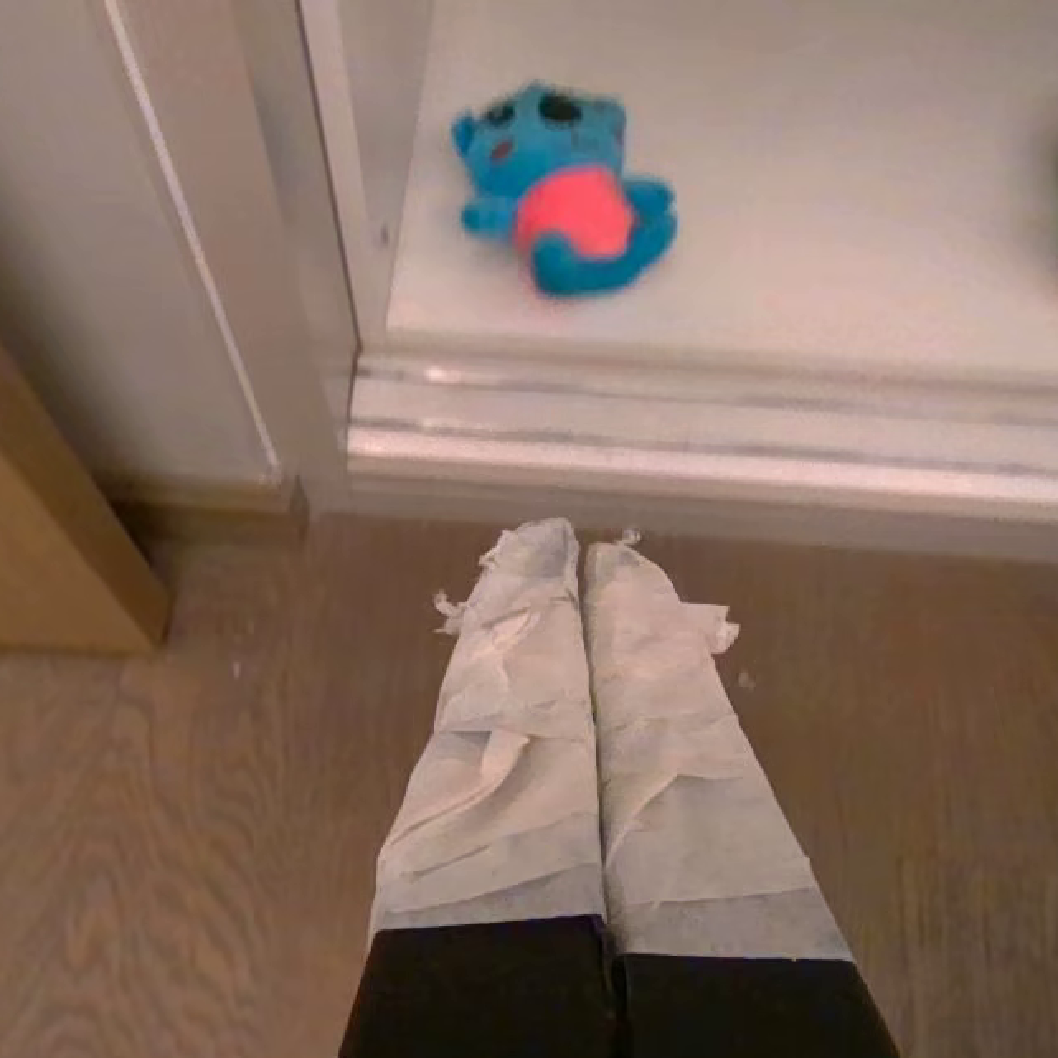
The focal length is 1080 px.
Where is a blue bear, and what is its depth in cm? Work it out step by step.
Location: (586, 220)
Edge pixels: (503, 99), (615, 289)
Span in pixels = √((615 - 503)² + (289 - 99)²) = 221 px
Real span ≈ 15.0 cm
Distance = focal length · real span / span in pixels = 1080 · 15.0 / 221 = 73.3 cm
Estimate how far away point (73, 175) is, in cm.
47.5
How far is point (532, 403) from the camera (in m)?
0.731
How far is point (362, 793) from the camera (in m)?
0.693
